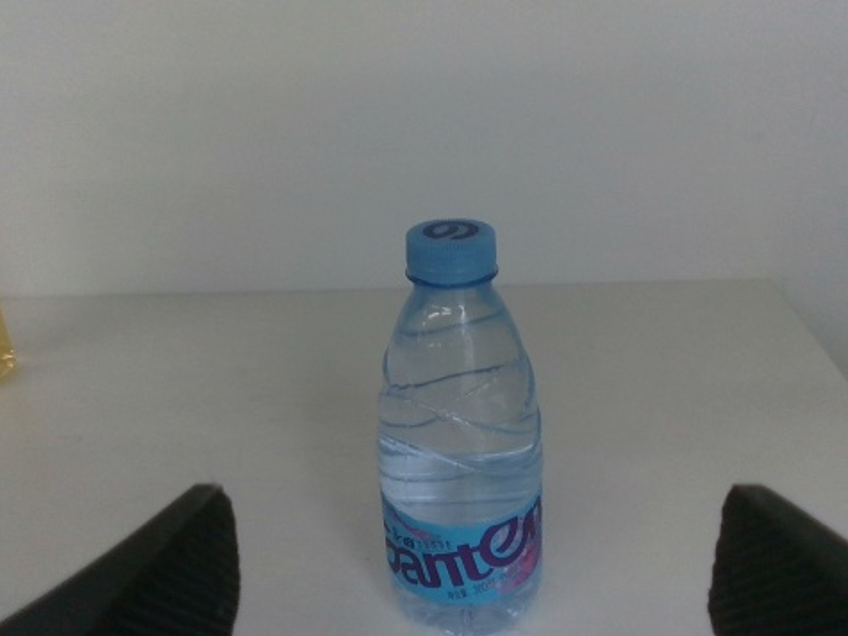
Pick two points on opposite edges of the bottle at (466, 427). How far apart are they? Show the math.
Actual span ≈ 5.9 cm
Endpoints: (379, 427), (540, 427)
Span in pixels = 540 − 379 = 161 px
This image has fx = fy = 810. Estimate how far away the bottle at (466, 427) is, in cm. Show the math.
Distance = focal length × actual span ÷ span in pixels = 810 × 5.9 ÷ 161 = 29.7 cm
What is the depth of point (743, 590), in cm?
10.8
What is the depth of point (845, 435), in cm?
43.4
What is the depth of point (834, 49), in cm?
54.9
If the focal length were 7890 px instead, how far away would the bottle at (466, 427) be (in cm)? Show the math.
Distance = focal length × actual span ÷ span in pixels = 7890 × 5.9 ÷ 161 = 289.1 cm
